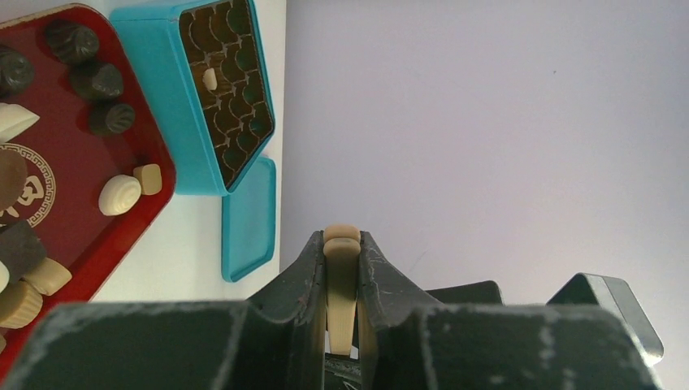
sideways offset of the lid at <249, 202> from fingertips: left 15.1 cm
sideways offset of the red tray at <75, 158> from fingertips: left 19.2 cm
sideways offset of the chocolate at <72, 41> from fingertips: left 17.8 cm
